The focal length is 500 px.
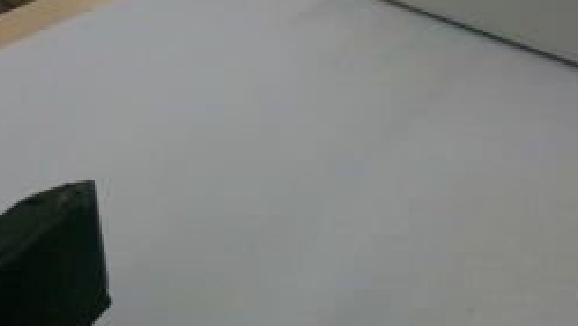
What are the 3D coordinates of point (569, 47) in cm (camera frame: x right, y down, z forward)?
(18.8, -7.7, 32.5)

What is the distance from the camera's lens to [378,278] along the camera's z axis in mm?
221

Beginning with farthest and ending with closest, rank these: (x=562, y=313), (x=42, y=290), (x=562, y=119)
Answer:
(x=562, y=119)
(x=562, y=313)
(x=42, y=290)

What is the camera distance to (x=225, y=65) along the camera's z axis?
346 mm

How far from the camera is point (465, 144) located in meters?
0.284

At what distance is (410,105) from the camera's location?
0.312 metres

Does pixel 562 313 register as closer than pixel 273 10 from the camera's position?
Yes

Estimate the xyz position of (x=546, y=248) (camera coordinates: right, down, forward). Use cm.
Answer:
(12.1, 4.0, 23.1)

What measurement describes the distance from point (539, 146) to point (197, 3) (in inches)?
11.21

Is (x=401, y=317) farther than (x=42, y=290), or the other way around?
(x=401, y=317)

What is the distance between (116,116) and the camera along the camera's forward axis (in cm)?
30.6

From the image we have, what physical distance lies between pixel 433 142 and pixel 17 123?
0.246 m

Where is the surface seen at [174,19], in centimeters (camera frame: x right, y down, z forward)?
(-8.9, -11.2, 39.4)

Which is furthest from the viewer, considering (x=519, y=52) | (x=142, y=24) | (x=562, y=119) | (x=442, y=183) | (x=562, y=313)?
(x=142, y=24)

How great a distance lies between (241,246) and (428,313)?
88mm

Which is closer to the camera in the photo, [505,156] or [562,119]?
[505,156]

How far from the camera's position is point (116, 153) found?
28.2 centimetres

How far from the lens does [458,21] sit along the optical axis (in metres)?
0.368

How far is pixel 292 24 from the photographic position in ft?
1.273

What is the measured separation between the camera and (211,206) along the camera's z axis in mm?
253

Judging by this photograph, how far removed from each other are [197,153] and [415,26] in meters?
0.205

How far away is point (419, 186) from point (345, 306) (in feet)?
0.271

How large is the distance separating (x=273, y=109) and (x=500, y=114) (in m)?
0.140
